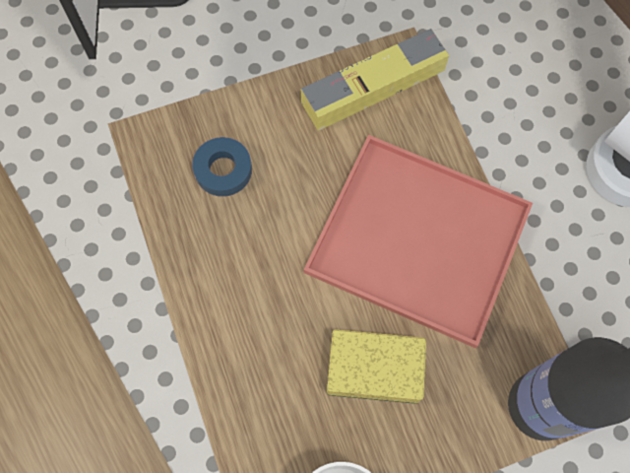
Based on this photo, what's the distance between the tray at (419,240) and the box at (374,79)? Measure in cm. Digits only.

20.4

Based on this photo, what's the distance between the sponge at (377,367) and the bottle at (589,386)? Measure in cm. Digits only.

24.3

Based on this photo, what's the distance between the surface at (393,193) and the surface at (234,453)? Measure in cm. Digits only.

34.7

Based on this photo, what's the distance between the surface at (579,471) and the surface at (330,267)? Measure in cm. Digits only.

35.0

